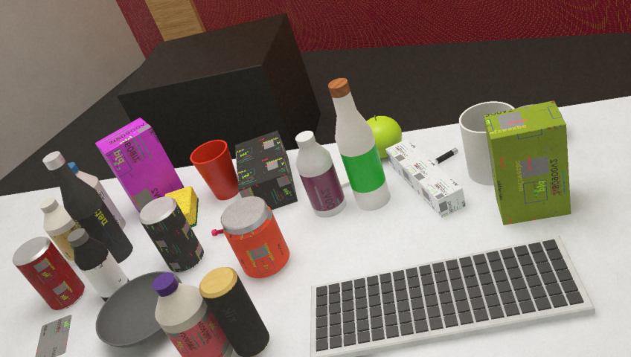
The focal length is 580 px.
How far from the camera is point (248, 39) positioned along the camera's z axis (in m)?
2.65

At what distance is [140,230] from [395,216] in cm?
50.9

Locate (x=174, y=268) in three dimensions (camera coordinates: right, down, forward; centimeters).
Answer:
(-23.9, 15.2, 99.1)

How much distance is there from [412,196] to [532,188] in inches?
8.40

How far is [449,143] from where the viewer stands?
1065 mm

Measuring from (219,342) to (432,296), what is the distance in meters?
0.30

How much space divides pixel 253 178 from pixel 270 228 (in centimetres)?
17.9

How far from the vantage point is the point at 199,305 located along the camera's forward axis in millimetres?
761

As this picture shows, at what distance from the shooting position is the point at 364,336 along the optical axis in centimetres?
76.0

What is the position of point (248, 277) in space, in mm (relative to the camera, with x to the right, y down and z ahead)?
(-107, 159, 941)

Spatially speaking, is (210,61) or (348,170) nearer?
(348,170)

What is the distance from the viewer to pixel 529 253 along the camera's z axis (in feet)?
2.60

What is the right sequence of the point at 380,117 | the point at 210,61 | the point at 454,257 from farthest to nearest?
the point at 210,61
the point at 380,117
the point at 454,257

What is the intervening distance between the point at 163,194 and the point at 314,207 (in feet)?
1.11

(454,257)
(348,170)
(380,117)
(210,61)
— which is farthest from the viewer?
(210,61)

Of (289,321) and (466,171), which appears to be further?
(466,171)

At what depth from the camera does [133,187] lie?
1114 mm

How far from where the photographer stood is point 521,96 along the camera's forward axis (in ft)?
8.82

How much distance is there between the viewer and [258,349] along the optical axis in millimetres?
803

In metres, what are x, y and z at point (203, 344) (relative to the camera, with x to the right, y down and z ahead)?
(-0.149, 0.222, 0.778)

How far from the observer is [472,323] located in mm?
732

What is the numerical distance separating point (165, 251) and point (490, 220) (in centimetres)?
52.3

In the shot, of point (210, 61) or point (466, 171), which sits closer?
point (466, 171)
